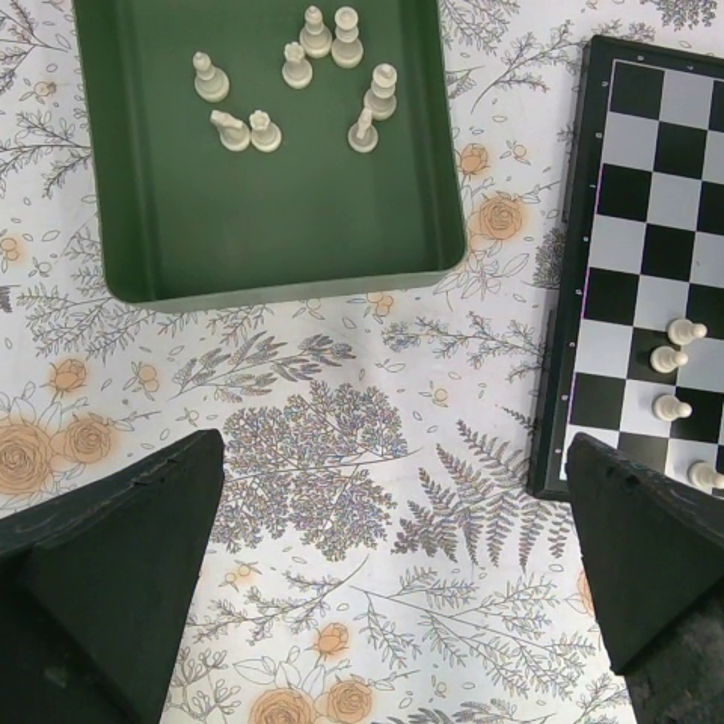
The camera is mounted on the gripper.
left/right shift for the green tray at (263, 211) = Left by 0.081 metres
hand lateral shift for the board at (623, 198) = Right by 0.136 metres
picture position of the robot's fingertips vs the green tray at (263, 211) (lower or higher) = Lower
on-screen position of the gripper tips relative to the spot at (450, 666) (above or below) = Above
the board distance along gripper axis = 0.225 metres
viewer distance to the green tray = 0.352 metres
